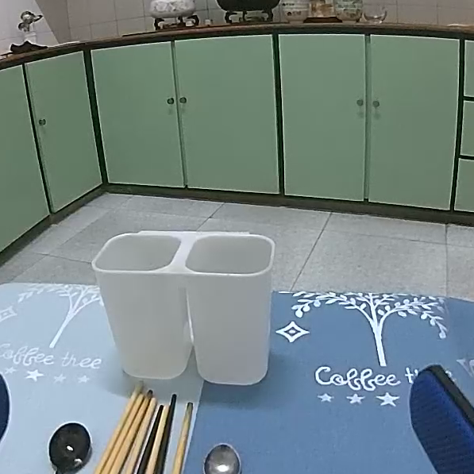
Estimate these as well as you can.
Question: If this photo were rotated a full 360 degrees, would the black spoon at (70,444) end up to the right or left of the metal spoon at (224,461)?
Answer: left

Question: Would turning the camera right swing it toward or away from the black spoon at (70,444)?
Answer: away from

